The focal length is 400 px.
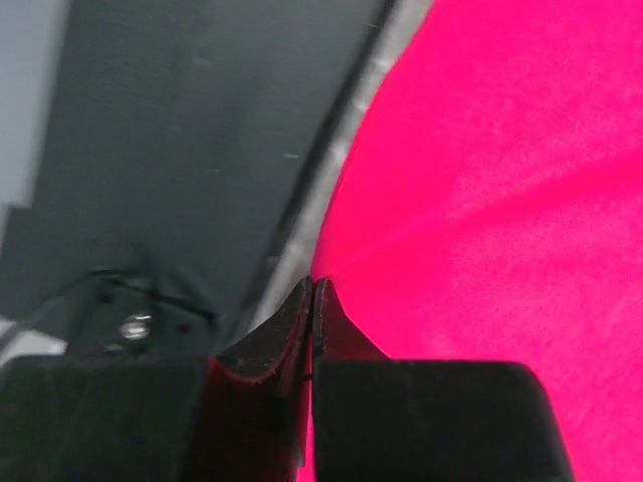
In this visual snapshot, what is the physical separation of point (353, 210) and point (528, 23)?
0.311ft

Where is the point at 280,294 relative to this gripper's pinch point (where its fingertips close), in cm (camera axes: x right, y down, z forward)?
(-2.0, 1.1, 5.7)

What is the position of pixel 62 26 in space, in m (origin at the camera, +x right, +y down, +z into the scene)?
(-0.110, -0.088, 0.161)

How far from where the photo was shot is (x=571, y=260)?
0.577 ft

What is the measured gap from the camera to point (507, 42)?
145 millimetres

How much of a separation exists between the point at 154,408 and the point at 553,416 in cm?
3.2

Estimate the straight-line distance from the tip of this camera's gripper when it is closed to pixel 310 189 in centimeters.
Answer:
5.6

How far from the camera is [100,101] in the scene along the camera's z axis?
0.560 feet

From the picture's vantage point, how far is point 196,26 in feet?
0.524

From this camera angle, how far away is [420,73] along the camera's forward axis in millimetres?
151

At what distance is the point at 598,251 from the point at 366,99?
4.92 inches

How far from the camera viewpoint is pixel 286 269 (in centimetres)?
20.1

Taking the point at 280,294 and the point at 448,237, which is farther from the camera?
the point at 280,294

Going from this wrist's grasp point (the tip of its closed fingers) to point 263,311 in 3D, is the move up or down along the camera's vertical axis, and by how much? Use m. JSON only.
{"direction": "down", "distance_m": 0.020}

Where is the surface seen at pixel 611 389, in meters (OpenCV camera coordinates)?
(0.151, 0.080, 0.209)

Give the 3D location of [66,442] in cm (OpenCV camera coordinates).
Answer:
(-2.0, 1.6, 3.0)

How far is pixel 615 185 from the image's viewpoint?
6.62 inches

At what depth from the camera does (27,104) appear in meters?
0.174

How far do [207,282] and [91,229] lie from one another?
2.40 inches

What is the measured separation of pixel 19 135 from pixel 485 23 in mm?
205

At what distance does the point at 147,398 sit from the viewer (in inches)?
1.26

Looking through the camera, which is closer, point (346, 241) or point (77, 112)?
point (346, 241)

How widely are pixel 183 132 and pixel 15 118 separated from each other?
0.077 m

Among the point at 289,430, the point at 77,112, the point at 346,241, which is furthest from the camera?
the point at 77,112

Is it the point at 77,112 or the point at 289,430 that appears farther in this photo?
the point at 77,112

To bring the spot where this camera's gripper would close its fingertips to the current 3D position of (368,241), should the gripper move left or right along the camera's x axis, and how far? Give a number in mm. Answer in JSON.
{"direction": "right", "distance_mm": 20}

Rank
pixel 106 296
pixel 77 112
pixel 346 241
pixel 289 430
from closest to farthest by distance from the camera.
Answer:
pixel 289 430 < pixel 346 241 < pixel 77 112 < pixel 106 296
